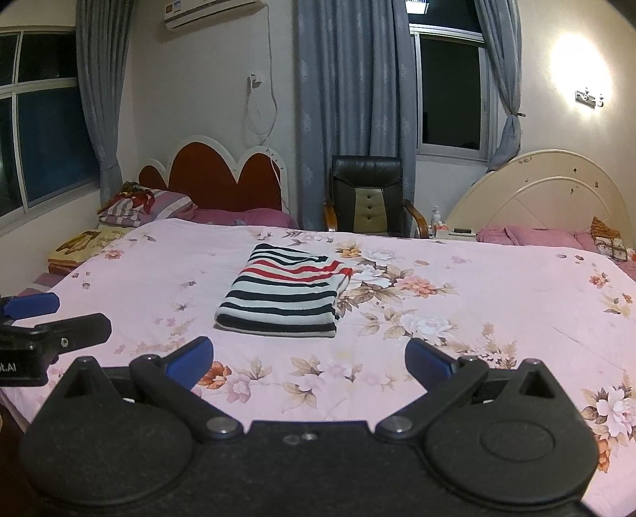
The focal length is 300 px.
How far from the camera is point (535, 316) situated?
1.571 ft

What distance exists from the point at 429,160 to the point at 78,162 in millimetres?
2616

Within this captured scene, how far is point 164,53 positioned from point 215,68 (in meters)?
0.565

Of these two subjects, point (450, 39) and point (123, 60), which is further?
point (123, 60)

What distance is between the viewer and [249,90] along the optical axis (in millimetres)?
1808

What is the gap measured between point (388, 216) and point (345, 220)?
0.278m

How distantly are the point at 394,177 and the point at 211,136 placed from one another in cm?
138.5

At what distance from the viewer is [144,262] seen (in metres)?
0.712

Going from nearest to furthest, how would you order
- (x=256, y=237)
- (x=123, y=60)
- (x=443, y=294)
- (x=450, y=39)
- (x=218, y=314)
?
1. (x=218, y=314)
2. (x=443, y=294)
3. (x=256, y=237)
4. (x=450, y=39)
5. (x=123, y=60)

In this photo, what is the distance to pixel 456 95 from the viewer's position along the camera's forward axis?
1617 millimetres

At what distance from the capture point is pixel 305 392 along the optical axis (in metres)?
0.363

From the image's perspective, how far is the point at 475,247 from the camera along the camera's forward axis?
788mm

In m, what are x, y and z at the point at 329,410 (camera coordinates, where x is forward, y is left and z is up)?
(0.333, -0.020, -0.169)

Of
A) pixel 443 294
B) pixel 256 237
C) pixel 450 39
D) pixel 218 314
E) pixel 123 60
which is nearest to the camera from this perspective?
pixel 218 314

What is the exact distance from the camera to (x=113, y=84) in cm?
160.4

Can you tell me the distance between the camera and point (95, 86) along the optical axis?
1.450m

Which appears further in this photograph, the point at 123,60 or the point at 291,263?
the point at 123,60

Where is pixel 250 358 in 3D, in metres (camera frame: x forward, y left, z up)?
(0.428, 0.094, -0.130)

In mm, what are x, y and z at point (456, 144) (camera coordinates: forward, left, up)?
(1774, -1011, 901)

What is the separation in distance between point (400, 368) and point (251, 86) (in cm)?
210.8

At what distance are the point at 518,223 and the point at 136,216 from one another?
2.691 m

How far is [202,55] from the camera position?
5.591ft

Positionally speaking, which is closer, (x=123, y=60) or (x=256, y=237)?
(x=256, y=237)
